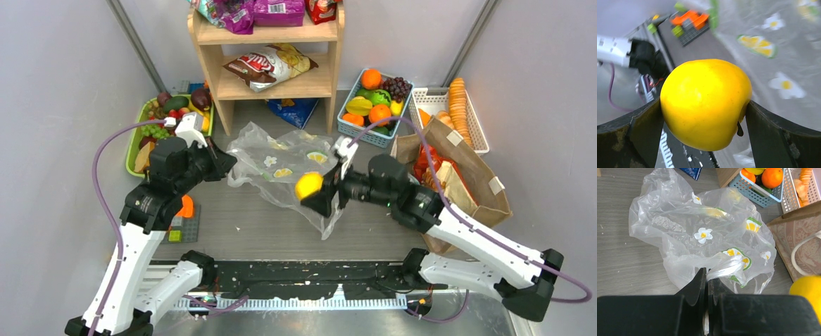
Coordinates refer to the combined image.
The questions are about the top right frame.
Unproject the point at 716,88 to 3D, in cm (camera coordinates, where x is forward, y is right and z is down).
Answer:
(9.8, 0.5, 0.3)

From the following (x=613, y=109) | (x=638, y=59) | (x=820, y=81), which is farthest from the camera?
(x=613, y=109)

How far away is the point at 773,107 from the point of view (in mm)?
376

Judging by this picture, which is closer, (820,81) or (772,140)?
(772,140)

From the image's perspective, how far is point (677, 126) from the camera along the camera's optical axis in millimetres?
103

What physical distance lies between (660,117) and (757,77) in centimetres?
35.2

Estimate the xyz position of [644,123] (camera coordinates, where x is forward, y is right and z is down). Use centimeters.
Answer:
(8.7, -3.7, 2.3)

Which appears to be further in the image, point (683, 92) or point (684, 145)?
point (684, 145)

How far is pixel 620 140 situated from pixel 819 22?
527 mm

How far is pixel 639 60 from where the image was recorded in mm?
408

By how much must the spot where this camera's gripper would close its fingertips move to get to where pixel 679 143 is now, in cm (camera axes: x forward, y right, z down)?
(27.1, -7.9, 14.8)

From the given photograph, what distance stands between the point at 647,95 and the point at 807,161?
53.1cm

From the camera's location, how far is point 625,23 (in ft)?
2.191

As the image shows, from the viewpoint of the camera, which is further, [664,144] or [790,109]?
[664,144]

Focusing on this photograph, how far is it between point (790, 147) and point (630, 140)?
0.073m

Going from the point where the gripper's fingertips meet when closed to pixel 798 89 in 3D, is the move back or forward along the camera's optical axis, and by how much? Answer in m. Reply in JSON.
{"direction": "forward", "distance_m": 0.221}

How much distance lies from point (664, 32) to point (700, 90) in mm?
591

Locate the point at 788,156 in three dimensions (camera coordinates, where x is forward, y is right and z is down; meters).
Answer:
(0.065, 0.035, 0.032)

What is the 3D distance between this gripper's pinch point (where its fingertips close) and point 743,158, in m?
0.276

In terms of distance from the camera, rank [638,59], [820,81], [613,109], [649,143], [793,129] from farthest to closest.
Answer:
[613,109], [638,59], [820,81], [649,143], [793,129]

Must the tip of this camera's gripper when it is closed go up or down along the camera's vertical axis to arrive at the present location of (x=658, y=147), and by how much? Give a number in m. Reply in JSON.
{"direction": "down", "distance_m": 0.029}

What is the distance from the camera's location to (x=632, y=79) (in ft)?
1.917

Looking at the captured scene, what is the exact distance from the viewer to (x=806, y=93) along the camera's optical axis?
1.186ft

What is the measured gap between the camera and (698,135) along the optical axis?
0.104 m

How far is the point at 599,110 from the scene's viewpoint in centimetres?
58.9

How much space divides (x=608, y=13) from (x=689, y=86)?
2.306ft

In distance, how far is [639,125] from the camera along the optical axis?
8.7 cm
